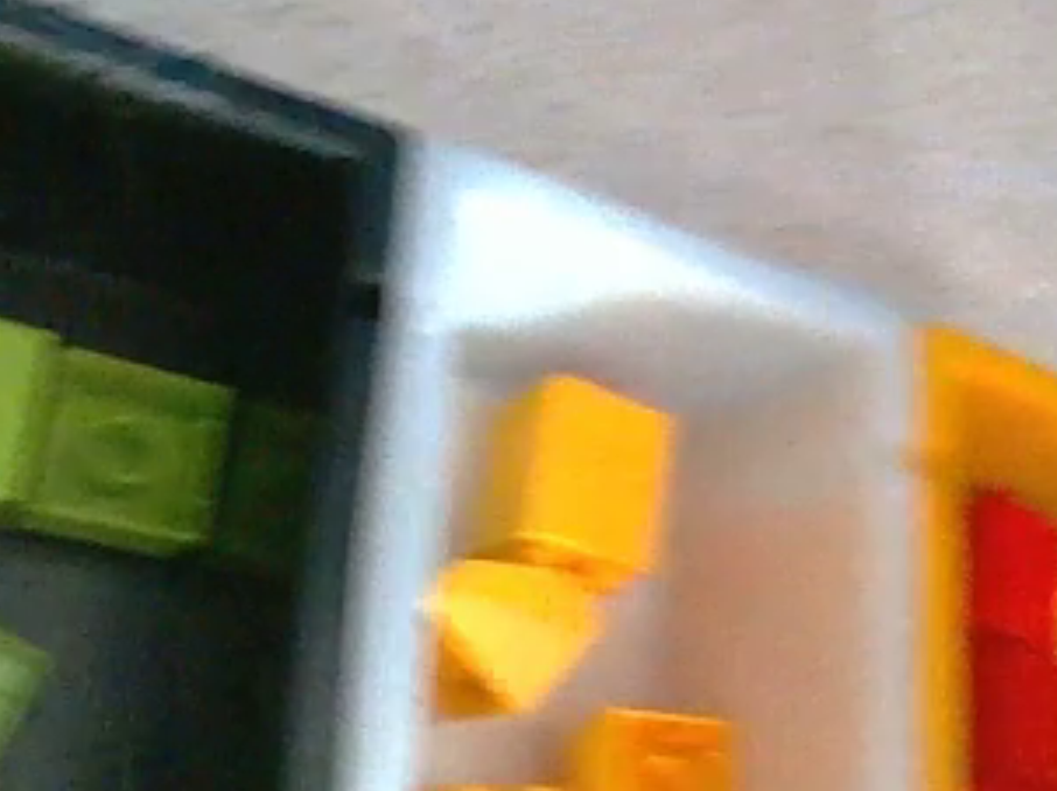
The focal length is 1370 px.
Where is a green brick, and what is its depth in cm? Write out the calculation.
Pixel: (134, 435)
Edge pixels: (109, 544), (153, 368)
Size in pixels = √((153 − 109)² + (544 − 368)²) = 181 px
Actual size ≈ 3.5 cm
Depth = focal length × actual size / size in pixels = 1370 × 3.5 / 181 = 26.5 cm
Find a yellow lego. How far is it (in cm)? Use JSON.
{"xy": [649, 768], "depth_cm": 29.7}
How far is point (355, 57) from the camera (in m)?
0.332
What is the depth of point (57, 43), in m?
0.211
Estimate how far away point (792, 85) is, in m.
0.414
